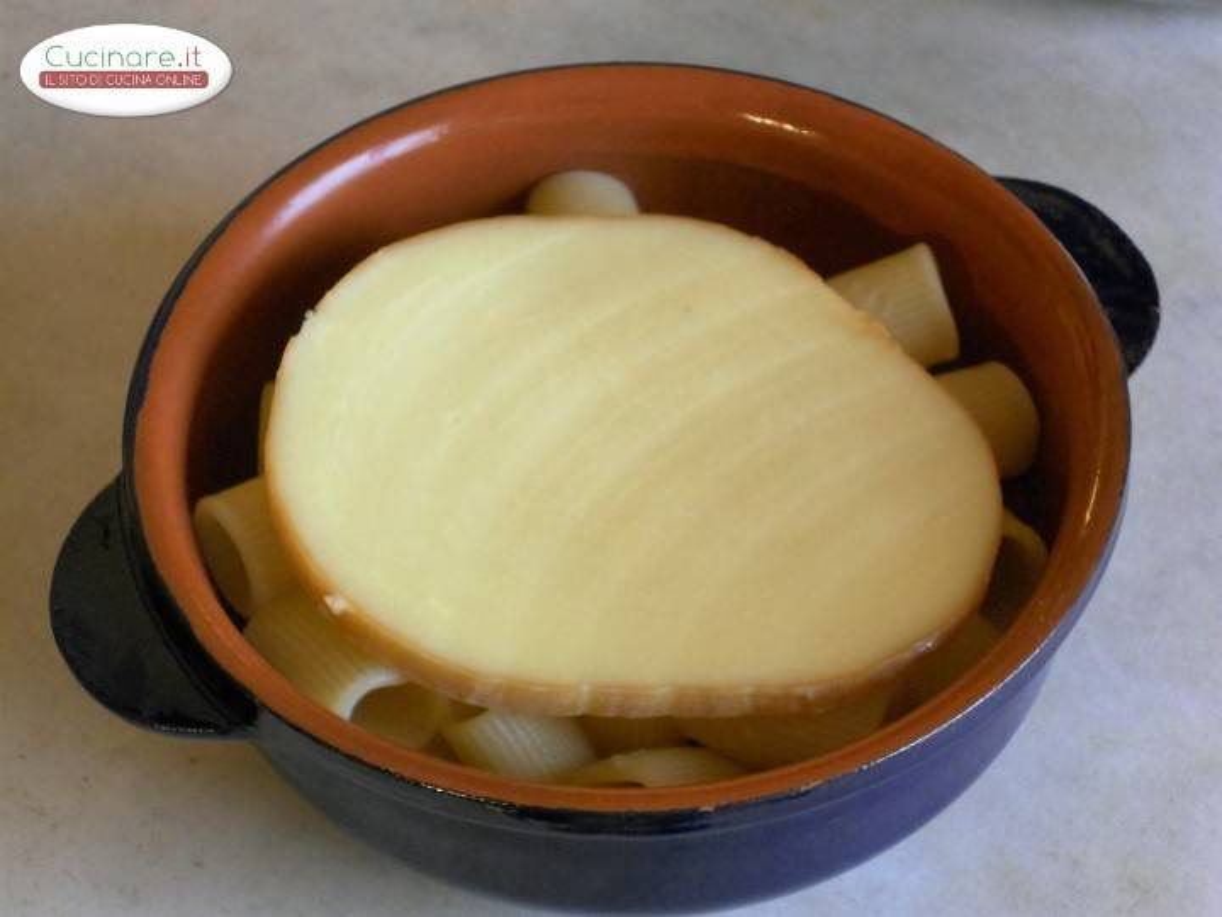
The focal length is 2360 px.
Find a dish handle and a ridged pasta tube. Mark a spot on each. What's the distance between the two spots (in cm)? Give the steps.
Dish handle: at (133, 637), depth ≈ 36.4 cm
Ridged pasta tube: at (657, 768), depth ≈ 36.4 cm
Offset across the image ≈ 8.3 cm
Depth offset = 36.4 - 36.4 = 0.0 cm
Straight-line distance = √(offset across the image² + depth offset²) = √(8.3² + 0.0²) = 8.3 cm
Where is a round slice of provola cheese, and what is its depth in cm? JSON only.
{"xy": [623, 471], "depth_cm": 38.7}
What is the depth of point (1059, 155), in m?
0.52
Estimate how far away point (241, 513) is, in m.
0.39
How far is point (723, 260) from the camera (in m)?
0.42
